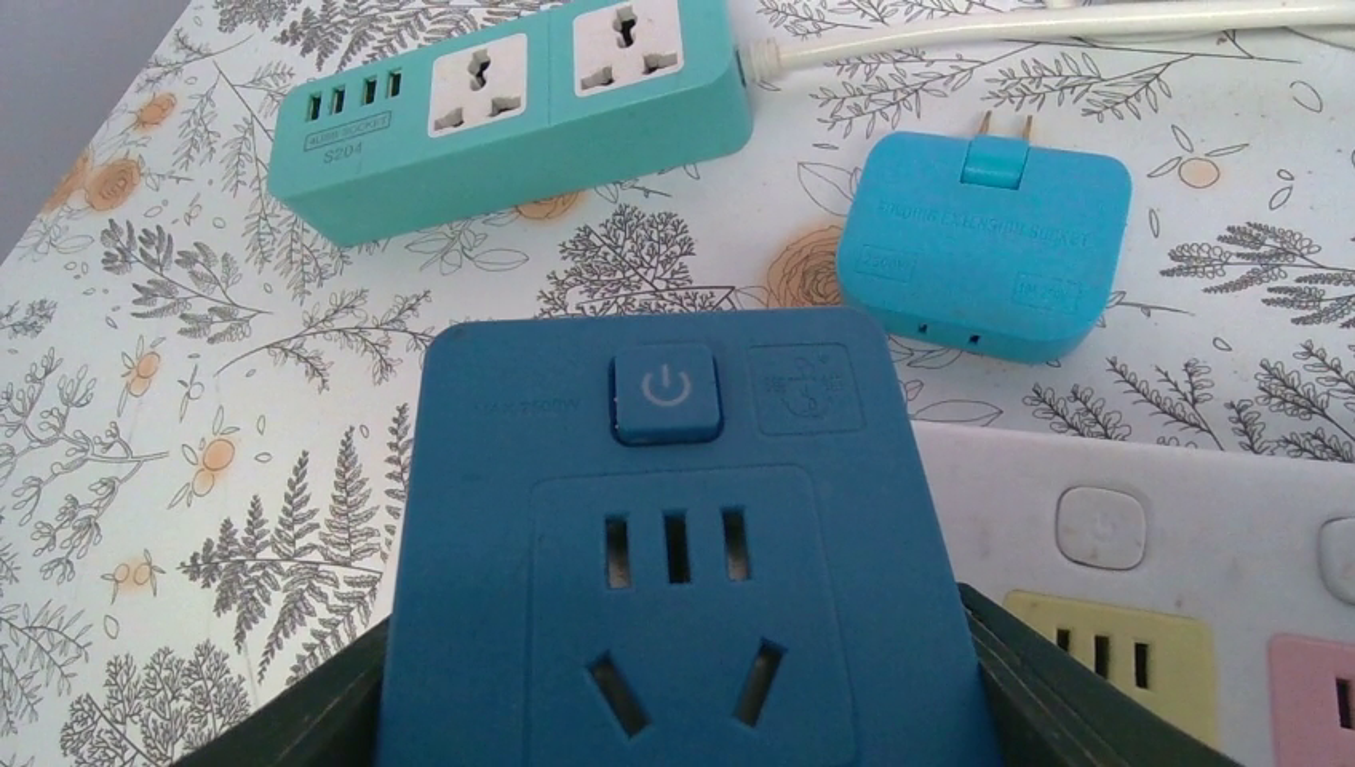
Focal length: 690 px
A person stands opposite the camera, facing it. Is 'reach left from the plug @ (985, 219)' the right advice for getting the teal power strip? no
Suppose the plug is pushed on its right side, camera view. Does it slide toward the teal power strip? yes
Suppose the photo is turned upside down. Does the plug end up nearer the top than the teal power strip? yes
